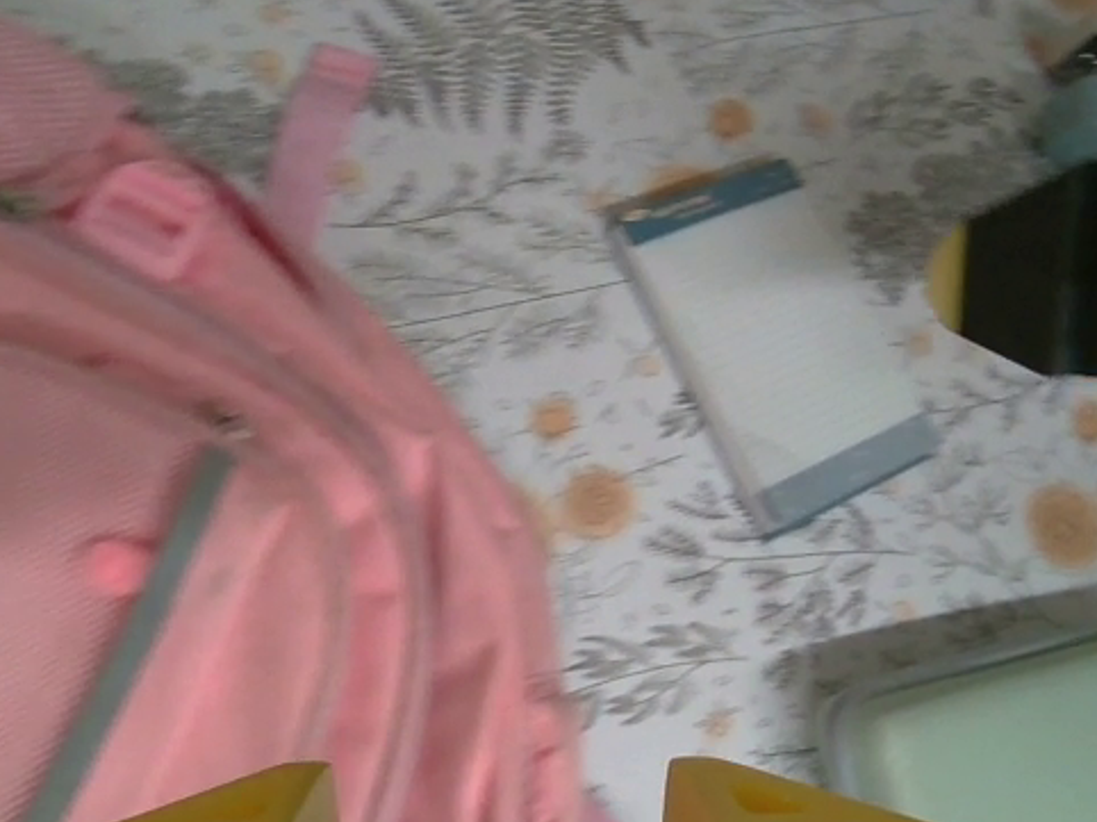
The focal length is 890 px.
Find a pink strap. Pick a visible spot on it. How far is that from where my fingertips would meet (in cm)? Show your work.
Where the fingertips would meet: pixel (502, 799), depth ≈ 9.4 cm
Pink strap: pixel (308, 121), depth ≈ 36.5 cm
Ahead = object depth - fingertip depth = 36.5 - 9.4 = 27.1 cm
Right of the fingertips ≈ -7.5 cm
Down from the fingertips ≈ -18.0 cm
Total distance = sqrt(ahead^2 + right^2 + down^2) = sqrt(27.1^2 + (-7.5)^2 + (-18.0)^2) = 33.4 cm
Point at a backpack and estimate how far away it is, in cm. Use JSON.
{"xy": [92, 497], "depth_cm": 23.5}
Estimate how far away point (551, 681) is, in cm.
28.1
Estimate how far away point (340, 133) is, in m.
0.369
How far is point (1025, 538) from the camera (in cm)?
39.1
